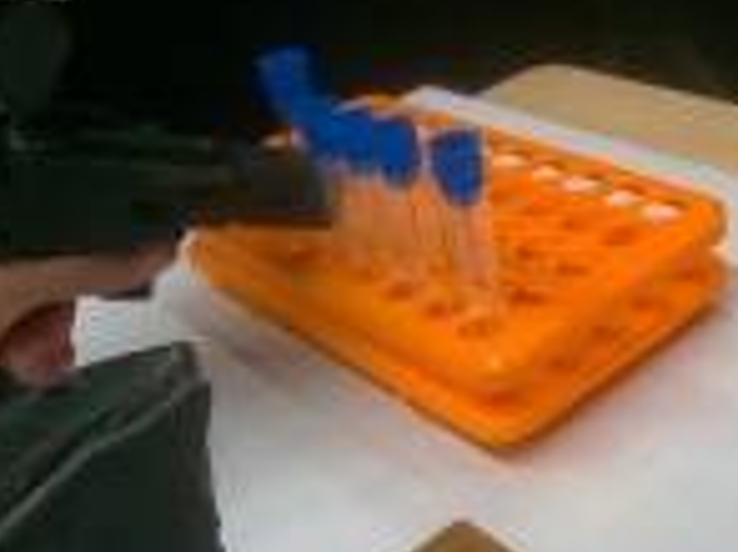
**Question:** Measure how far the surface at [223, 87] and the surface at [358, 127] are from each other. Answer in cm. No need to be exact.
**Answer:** 94

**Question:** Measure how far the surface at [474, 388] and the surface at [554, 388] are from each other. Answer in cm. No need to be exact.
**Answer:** 3

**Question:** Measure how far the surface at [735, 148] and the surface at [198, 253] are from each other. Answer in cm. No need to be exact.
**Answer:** 28

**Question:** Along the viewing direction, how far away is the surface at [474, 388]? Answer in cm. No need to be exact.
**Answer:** 36

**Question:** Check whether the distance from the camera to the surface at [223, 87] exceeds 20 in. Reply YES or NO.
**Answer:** YES

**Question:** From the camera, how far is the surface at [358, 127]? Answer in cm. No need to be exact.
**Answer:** 36

